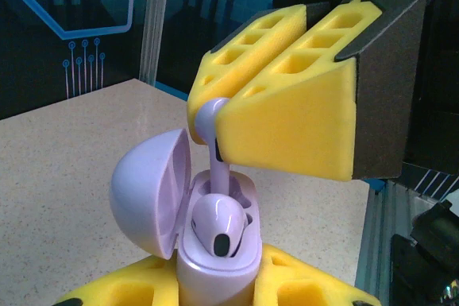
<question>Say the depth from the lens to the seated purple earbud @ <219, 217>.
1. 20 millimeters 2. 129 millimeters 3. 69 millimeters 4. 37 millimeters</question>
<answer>3.</answer>
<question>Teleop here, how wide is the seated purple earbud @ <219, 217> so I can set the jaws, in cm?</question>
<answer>1.3 centimeters</answer>
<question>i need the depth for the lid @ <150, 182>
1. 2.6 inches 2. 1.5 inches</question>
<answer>1.</answer>
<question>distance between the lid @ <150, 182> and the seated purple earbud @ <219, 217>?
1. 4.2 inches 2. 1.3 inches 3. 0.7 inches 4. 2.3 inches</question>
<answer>3.</answer>
